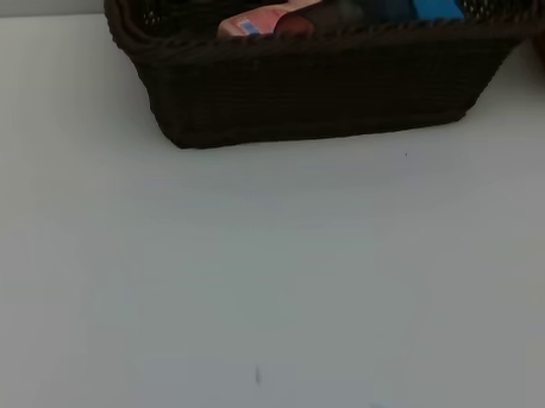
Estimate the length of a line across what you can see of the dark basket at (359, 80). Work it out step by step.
Physical span ≈ 24.4 cm
Edge pixels: (139, 73), (493, 73)
Span in the image = 493 - 139 = 354 px
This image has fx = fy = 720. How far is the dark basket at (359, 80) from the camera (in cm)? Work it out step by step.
Depth = focal length * physical span / span in the image = 720 * 24.4 / 354 = 49.6 cm
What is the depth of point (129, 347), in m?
0.428
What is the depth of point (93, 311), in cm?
44.4
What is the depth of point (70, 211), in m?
0.492
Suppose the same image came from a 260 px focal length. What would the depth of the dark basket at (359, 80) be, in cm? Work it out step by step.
Depth = focal length * physical span / span in the image = 260 * 24.4 / 354 = 17.9 cm
